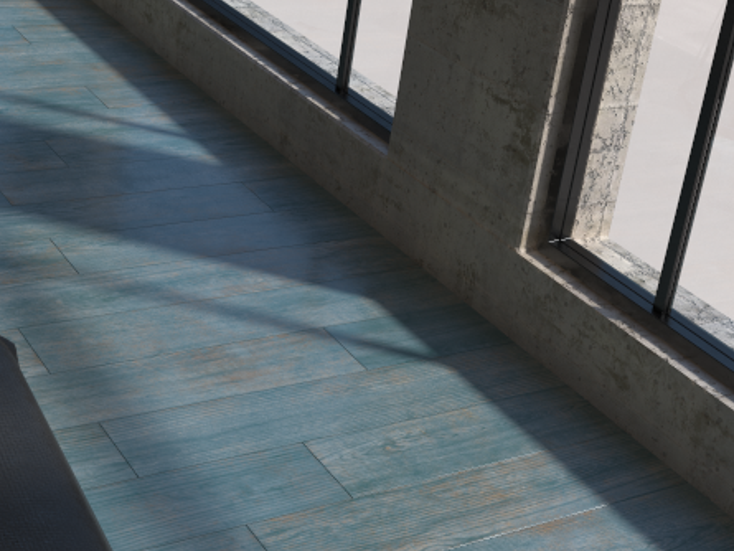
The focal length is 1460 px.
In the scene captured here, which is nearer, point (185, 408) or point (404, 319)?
point (185, 408)

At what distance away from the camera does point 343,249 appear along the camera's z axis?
3050mm

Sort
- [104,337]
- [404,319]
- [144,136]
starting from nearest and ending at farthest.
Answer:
[104,337] < [404,319] < [144,136]

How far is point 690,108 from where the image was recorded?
242 cm

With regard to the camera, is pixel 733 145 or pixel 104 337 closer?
pixel 733 145

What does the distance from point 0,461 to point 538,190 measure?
1772 millimetres

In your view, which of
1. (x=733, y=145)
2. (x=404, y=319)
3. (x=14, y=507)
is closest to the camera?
(x=14, y=507)

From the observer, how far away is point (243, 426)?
2405 mm

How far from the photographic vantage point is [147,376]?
8.19 ft

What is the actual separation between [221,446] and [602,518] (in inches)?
23.9

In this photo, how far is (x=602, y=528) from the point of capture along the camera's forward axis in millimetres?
2296

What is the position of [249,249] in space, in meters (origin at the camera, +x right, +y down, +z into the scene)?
(-0.24, -0.05, 2.99)

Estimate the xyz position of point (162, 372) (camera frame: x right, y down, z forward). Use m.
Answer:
(-0.35, 0.16, 2.52)

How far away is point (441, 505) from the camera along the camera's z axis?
7.51ft

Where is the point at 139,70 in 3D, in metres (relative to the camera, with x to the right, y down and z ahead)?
(-0.60, -0.55, 3.85)

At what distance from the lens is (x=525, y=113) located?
268 cm

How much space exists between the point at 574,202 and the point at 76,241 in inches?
38.8

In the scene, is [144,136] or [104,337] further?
[144,136]

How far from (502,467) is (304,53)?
140 centimetres

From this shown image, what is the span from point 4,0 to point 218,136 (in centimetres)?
110

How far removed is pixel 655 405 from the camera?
8.17 ft

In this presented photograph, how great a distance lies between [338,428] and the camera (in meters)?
2.44

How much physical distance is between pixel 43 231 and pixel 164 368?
1.82ft
